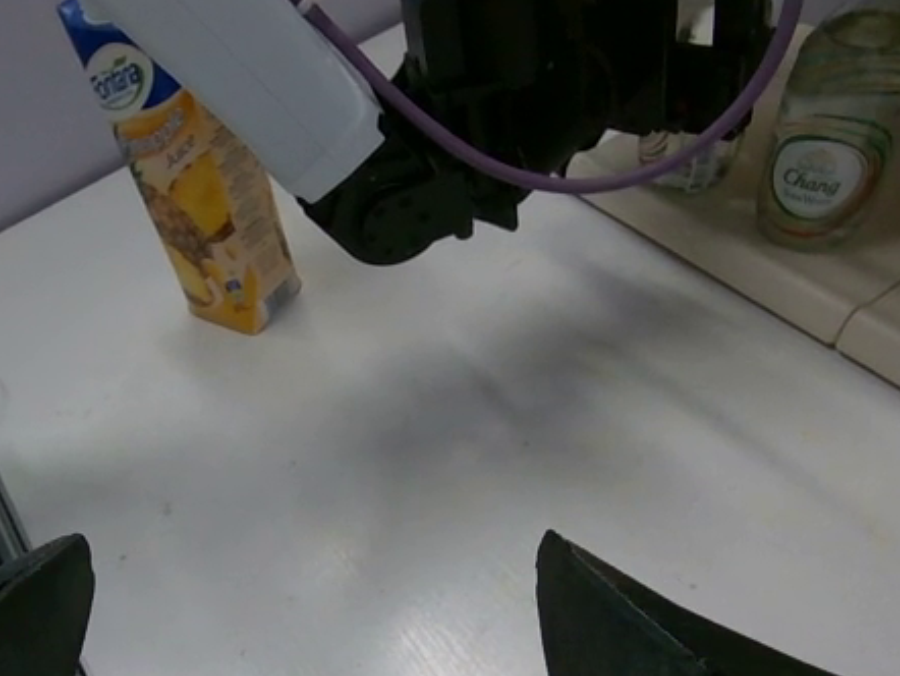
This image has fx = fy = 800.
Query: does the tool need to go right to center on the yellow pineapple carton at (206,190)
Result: no
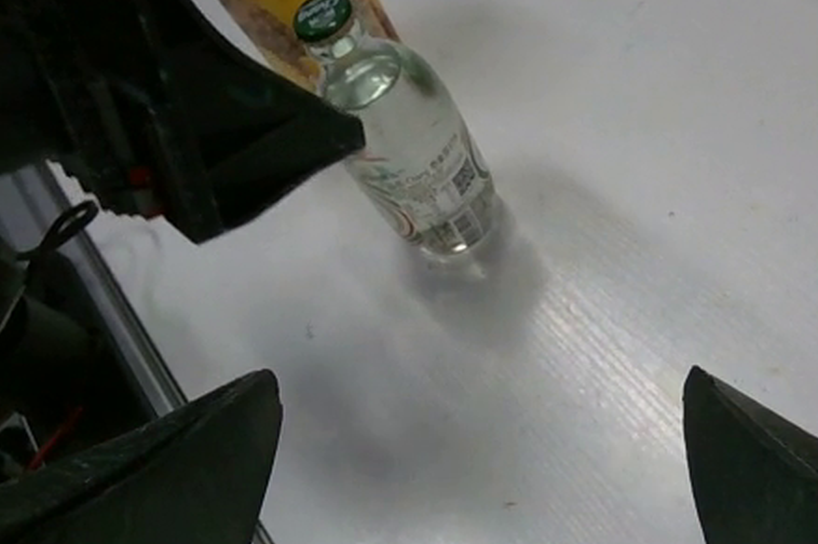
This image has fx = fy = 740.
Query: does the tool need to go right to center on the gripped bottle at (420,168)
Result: no
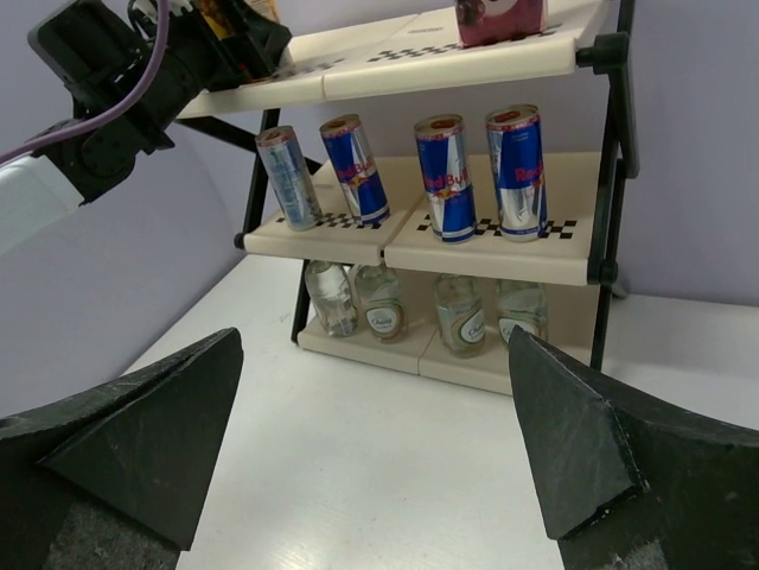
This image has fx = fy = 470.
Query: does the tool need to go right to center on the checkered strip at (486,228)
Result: yes
